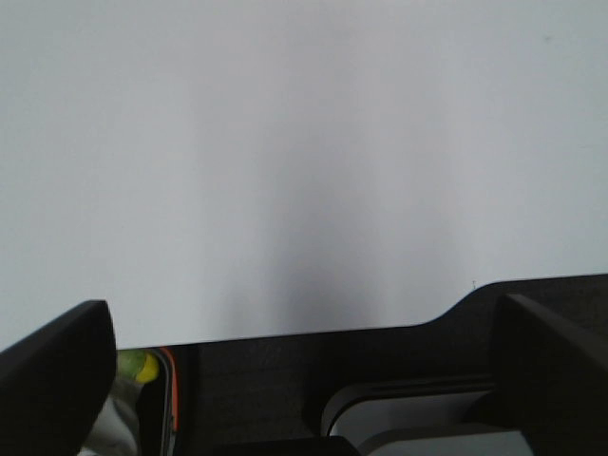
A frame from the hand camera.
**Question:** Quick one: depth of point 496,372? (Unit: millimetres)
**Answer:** 118 millimetres

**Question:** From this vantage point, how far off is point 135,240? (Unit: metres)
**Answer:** 0.314 metres

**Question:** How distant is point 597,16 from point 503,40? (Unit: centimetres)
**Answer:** 7.5 centimetres

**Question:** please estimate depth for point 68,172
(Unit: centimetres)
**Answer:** 32.0 centimetres

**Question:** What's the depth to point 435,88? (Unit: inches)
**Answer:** 13.3 inches

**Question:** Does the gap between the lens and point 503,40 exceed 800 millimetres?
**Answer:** no

